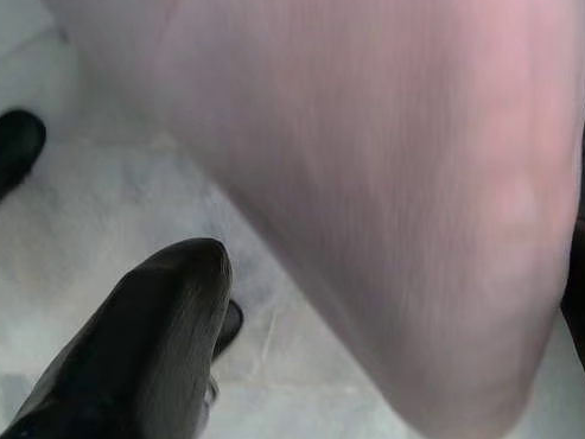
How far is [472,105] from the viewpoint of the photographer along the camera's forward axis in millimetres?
61

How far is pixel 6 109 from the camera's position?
2.019ft

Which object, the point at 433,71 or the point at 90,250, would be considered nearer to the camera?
the point at 433,71

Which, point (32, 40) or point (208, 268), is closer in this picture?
point (208, 268)

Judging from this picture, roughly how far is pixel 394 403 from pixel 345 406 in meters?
0.595

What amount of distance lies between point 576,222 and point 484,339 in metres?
0.028

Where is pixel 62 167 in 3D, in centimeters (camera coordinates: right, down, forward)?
(-29.4, -6.6, 61.5)

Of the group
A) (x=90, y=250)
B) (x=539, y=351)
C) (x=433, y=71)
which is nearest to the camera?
(x=433, y=71)

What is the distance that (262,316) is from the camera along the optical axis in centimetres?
62.4

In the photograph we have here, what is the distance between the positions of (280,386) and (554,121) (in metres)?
0.614

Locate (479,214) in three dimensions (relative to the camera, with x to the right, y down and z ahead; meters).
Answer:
(0.026, -0.001, 0.065)

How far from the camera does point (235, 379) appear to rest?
2.043 feet

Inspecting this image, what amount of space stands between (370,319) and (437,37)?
4.3 centimetres

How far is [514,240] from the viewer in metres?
0.067

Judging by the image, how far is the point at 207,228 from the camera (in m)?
0.625

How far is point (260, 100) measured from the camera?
67 millimetres

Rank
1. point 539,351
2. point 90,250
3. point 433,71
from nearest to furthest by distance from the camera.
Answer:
point 433,71, point 539,351, point 90,250

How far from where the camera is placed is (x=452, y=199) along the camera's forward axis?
65 mm

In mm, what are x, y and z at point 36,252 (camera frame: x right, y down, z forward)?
(-329, 42, 615)

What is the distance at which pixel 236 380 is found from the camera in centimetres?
62.3

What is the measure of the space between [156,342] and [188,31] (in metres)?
0.043
